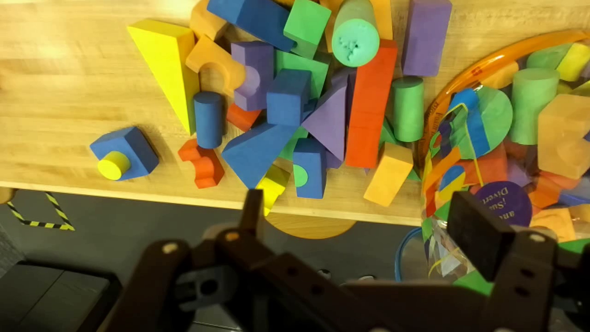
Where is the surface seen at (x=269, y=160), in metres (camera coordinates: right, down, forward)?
(-0.036, -0.008, 0.447)

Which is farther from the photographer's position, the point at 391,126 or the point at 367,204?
the point at 367,204

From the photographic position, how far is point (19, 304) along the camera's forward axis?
2524 millimetres

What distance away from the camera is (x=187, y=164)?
59.1 centimetres

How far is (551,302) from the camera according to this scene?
0.267ft

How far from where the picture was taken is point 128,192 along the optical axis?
0.676 meters

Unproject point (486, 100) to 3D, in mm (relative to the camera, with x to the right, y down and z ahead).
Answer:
(212, -73, 377)

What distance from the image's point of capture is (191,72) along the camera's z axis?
0.452 m

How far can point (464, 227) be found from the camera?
0.146m

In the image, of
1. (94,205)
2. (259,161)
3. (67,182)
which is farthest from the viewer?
(94,205)

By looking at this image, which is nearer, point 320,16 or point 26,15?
point 320,16

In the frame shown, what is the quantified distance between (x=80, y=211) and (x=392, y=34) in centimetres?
260.1

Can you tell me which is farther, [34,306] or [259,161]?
[34,306]

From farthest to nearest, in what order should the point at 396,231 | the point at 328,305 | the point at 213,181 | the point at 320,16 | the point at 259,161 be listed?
the point at 396,231 → the point at 213,181 → the point at 259,161 → the point at 320,16 → the point at 328,305

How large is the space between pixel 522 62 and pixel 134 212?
2.317 metres

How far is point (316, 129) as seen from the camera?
0.424m

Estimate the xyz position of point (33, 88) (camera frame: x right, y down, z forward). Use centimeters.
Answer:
(-43.8, -13.1, 56.6)

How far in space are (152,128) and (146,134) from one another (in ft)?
0.070

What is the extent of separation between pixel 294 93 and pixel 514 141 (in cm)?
25.8

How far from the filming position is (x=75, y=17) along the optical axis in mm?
474

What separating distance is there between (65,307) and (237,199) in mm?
2664

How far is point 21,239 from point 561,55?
3539 millimetres

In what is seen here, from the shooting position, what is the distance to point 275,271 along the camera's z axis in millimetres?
89
